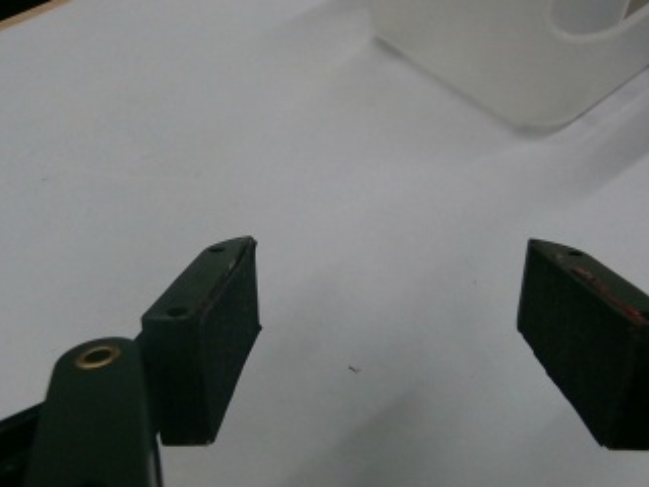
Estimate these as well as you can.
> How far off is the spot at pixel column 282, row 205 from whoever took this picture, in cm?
about 19.4 cm
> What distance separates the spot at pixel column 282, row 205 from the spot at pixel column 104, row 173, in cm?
about 9.7 cm
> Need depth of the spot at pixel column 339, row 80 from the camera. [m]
about 0.237 m
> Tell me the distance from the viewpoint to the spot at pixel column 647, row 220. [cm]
about 16.2 cm
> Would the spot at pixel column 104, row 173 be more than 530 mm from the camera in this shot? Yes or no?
no
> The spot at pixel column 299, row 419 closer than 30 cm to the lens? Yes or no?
yes
